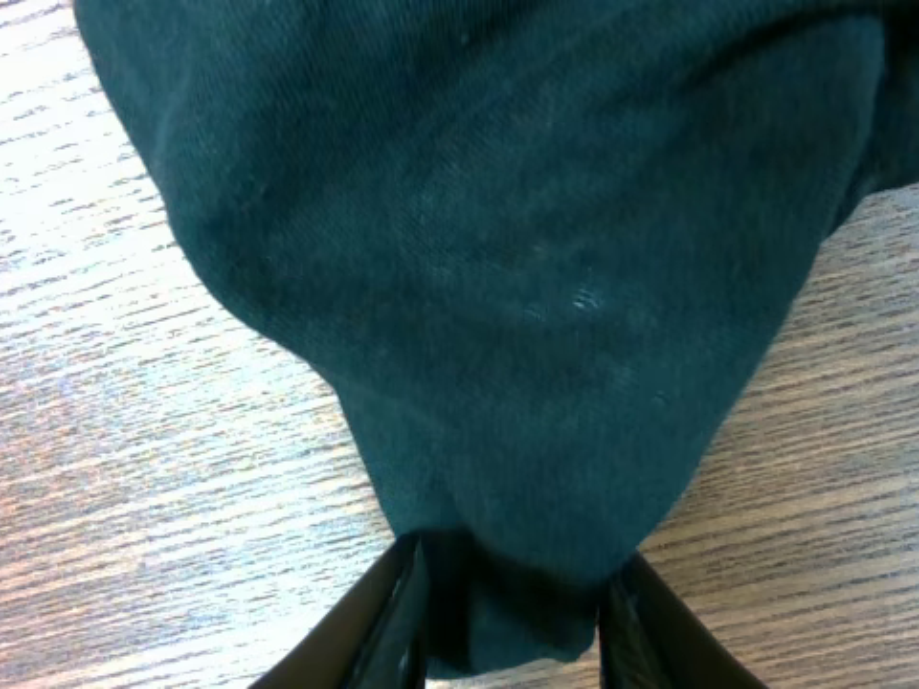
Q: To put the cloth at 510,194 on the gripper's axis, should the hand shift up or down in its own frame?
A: up
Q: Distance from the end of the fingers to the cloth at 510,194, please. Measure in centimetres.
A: 5.5
